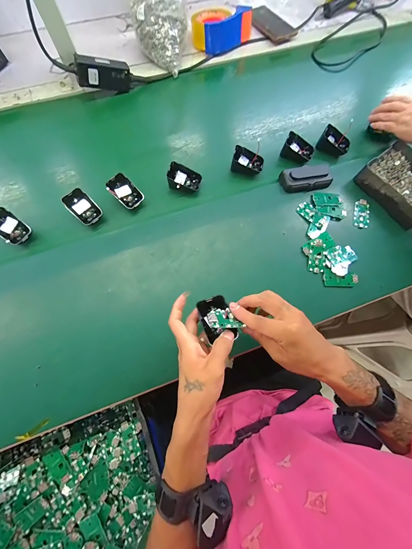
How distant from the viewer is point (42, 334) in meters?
0.397

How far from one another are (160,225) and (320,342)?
34.5 cm

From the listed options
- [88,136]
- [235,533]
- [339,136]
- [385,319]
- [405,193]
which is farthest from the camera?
[385,319]

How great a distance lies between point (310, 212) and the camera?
0.485 m

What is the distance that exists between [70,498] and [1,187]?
2.014 ft

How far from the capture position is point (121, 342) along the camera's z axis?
0.416m

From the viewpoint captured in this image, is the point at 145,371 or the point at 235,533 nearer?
the point at 235,533

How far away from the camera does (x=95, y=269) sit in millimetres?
435

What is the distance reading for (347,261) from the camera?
45.2 centimetres

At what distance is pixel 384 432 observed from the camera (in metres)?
0.320

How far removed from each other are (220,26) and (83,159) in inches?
19.28

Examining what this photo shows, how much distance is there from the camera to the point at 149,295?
0.429 meters

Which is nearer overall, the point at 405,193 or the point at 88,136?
the point at 405,193

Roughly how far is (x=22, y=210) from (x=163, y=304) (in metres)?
0.350

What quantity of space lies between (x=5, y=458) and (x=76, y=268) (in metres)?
0.369

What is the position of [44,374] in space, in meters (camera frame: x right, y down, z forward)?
(-0.264, 0.163, 0.383)

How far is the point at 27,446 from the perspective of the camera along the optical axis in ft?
1.427

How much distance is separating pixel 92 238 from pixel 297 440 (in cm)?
48.1

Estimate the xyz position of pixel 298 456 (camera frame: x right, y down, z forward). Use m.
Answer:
(0.117, 0.230, 0.295)

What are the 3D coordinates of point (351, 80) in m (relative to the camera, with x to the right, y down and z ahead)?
(0.543, -0.724, 0.872)

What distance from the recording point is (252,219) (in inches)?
18.68

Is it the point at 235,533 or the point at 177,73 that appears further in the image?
the point at 177,73

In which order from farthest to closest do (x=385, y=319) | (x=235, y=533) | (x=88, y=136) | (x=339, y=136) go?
(x=385, y=319) > (x=88, y=136) > (x=339, y=136) > (x=235, y=533)
